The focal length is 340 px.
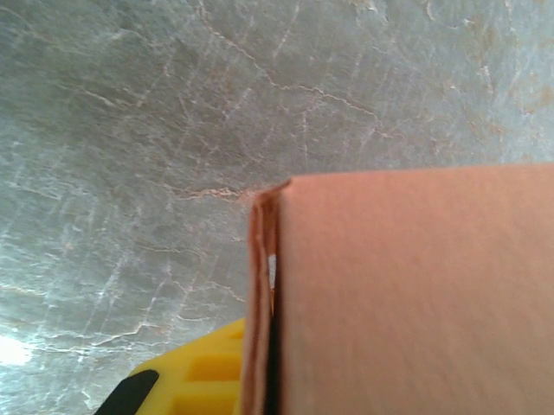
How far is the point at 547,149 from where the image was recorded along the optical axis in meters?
0.414

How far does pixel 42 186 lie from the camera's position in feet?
0.337

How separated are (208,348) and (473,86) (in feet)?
0.862

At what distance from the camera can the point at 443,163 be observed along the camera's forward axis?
0.847 ft

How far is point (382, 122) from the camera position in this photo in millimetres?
193

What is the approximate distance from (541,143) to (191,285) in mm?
435

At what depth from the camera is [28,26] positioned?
0.088 meters

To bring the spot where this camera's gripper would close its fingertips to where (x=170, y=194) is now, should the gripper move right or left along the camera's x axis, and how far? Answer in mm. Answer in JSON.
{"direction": "left", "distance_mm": 40}

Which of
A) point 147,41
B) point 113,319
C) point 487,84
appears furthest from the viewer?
point 487,84

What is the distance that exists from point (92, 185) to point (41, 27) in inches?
1.81

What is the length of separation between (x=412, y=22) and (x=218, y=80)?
12.0cm

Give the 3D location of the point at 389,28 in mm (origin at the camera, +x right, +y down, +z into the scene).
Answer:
(59, -90, 170)

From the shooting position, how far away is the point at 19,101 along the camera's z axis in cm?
9.2

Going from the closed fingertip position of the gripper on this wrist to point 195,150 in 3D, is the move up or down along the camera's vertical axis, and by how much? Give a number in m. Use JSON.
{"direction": "up", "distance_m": 0.057}

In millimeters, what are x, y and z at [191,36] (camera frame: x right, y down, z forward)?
(-27, -58, 113)

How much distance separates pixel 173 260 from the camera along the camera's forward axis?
0.463 feet

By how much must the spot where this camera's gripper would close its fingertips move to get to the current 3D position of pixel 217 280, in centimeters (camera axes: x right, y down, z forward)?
(-2.7, -0.1, 6.7)

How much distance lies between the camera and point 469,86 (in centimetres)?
24.1

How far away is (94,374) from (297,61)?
154mm

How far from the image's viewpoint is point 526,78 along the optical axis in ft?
0.978

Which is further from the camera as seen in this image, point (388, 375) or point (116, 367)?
point (116, 367)

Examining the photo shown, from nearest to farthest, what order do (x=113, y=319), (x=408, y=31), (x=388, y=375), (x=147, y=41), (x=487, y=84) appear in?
(x=388, y=375) → (x=147, y=41) → (x=113, y=319) → (x=408, y=31) → (x=487, y=84)

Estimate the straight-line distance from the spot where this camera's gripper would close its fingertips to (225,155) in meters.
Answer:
0.075

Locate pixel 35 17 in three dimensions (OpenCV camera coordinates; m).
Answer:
(-0.062, -0.050, 0.088)

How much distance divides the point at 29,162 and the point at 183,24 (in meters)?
0.064

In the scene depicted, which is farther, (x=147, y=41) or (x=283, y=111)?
(x=283, y=111)

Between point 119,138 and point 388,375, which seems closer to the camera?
point 388,375
